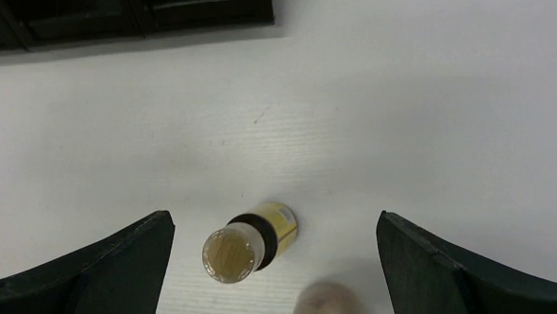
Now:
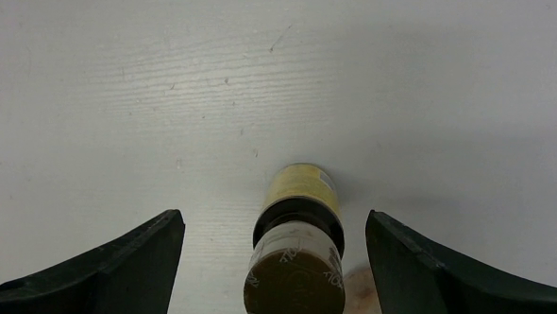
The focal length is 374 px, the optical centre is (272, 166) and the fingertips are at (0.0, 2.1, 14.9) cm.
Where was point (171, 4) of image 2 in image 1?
[188, 90]
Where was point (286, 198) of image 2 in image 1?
[245, 214]
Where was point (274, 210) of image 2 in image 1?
[237, 218]
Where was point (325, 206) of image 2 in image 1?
[270, 224]
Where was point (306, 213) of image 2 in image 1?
[255, 223]
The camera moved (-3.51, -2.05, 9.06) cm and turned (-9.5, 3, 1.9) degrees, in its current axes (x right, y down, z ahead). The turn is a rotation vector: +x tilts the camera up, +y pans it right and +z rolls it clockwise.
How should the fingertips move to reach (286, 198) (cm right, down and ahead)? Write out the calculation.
Match in image 1: (245, 214)
Lens distortion: small
Corrected for the turn = (245, 214) rotated by (9.5, -3, -1.9) degrees = (226, 153)
Shift in x = 226 - 286 = -60 px
Pixels from centre = 226 - 272 = -46 px
Depth = (focal length * move right - pixels from centre * move ahead) / shift = (374 * (-3.51) - (-46) * 9.06) / (-60) = (-1312.74 - (-416.76)) / (-60) = -895.98 / (-60) = 14.9 cm
Right of the camera = (x - centre x) * depth / focal length = (286 - 272) * 14.9 / 374 = 0.6 cm
Down from the camera = (y - centre y) * depth / focal length = (198 - 166) * 14.9 / 374 = 1.3 cm
Offset = (right, down, depth) - fingertips = (0.6, 1.3, 14.9) - (0.0, 2.1, 14.9) = (0.6, -0.8, 0.0) cm
Would the fingertips close on that exact spot? maybe
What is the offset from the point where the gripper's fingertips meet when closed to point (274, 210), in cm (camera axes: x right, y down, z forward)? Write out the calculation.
Match in image 1: (237, 218)
Lens distortion: small
Corrected for the turn = (237, 218) rotated by (9.5, -3, -1.9) degrees = (218, 157)
Shift in x = 218 - 274 = -56 px
Pixels from centre = 218 - 272 = -54 px
Depth = (focal length * move right - pixels from centre * move ahead) / shift = (374 * (-3.51) - (-54) * 9.06) / (-56) = (-1312.74 - (-489.24)) / (-56) = -823.5 / (-56) = 14.7 cm
Right of the camera = (x - centre x) * depth / focal length = (274 - 272) * 14.7 / 374 = 0.1 cm
Down from the camera = (y - centre y) * depth / focal length = (210 - 166) * 14.7 / 374 = 1.7 cm
Offset = (right, down, depth) - fingertips = (0.1, 1.7, 14.7) - (0.0, 2.1, 14.9) = (0.1, -0.4, -0.2) cm
Would the fingertips close on that exact spot? yes
